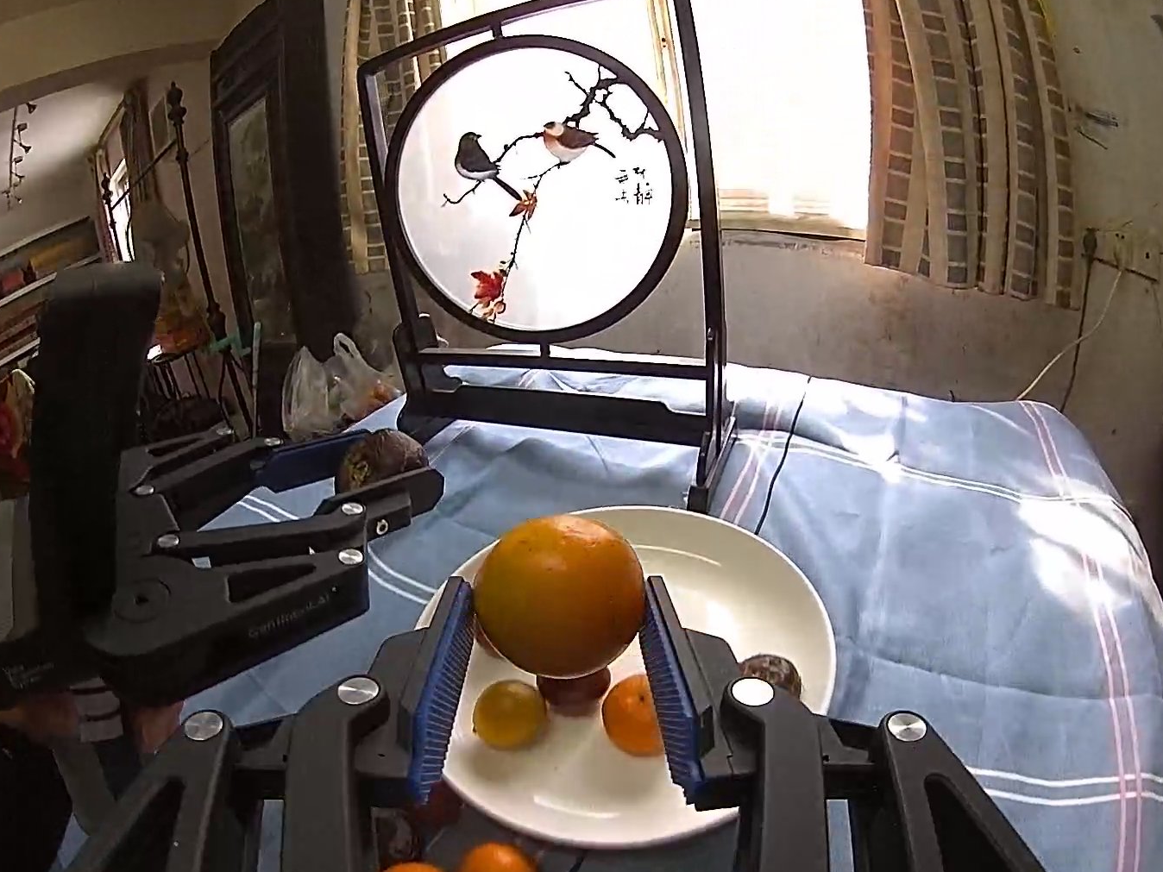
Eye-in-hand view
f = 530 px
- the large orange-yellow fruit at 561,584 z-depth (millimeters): 108
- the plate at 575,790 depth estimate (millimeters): 240
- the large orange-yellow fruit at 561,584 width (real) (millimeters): 38
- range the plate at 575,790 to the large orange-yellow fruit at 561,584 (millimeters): 199
